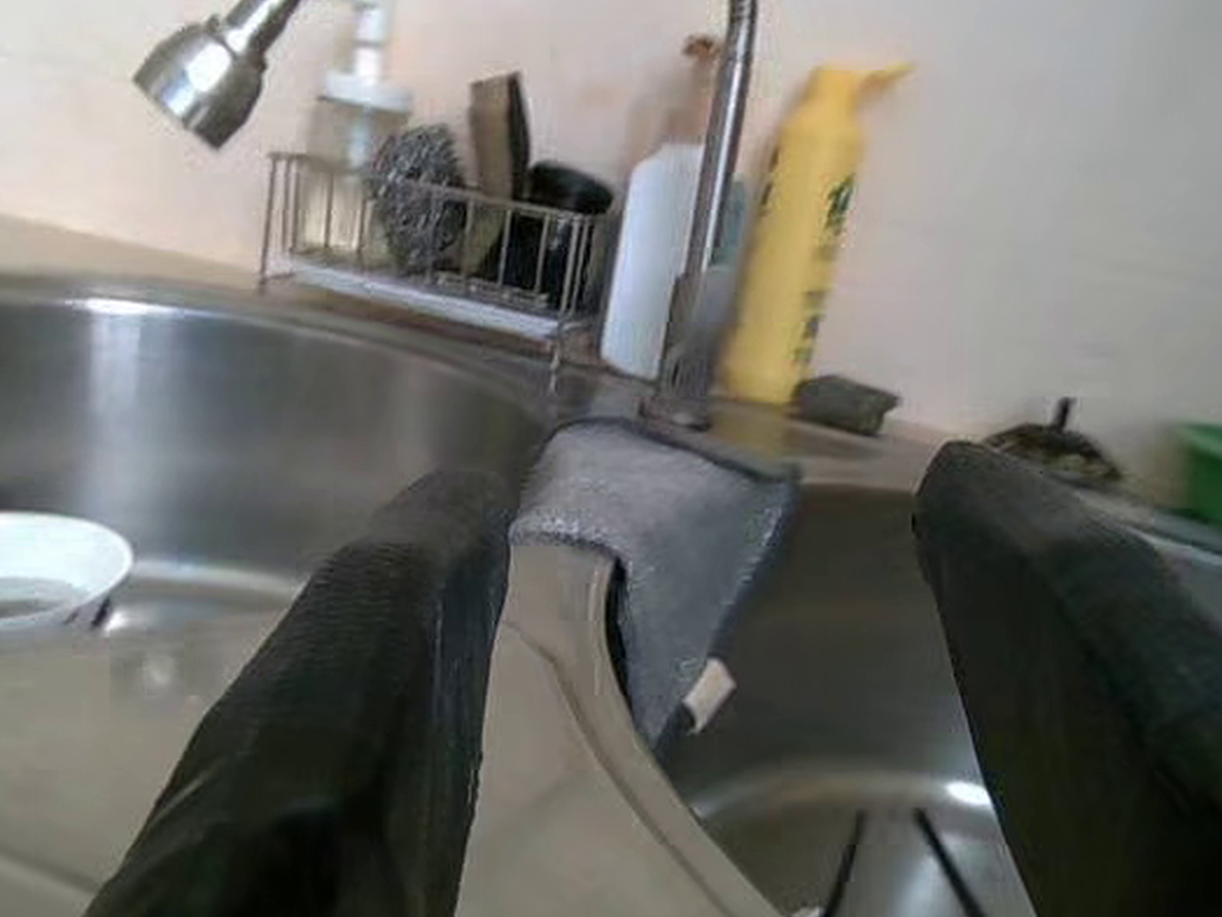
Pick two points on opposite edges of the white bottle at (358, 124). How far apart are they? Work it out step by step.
True span ~ 5.7 cm
Edges: (312, 121), (401, 127)
Span in the image = sqrt((401 - 312)**2 + (127 - 121)**2) = 89 px
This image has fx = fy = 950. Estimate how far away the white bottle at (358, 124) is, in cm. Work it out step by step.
Depth = focal length * true span / span in the image = 950 * 5.7 / 89 = 60.8 cm
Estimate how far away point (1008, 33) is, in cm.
52.1
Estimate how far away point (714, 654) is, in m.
0.411
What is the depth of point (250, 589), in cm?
54.2
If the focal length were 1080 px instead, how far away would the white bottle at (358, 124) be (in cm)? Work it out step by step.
Depth = focal length * true span / span in the image = 1080 * 5.7 / 89 = 69.2 cm
